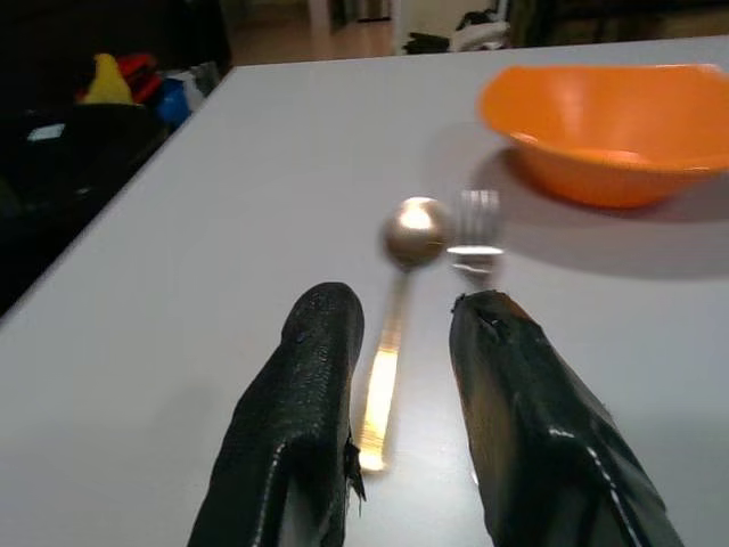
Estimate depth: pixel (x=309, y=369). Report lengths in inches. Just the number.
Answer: 2.7
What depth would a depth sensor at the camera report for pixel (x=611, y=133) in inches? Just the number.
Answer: 13.9
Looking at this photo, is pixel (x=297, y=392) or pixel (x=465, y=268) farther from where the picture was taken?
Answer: pixel (x=465, y=268)
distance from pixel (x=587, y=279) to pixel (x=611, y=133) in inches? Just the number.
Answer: 6.5
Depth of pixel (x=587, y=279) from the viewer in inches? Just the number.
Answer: 10.0
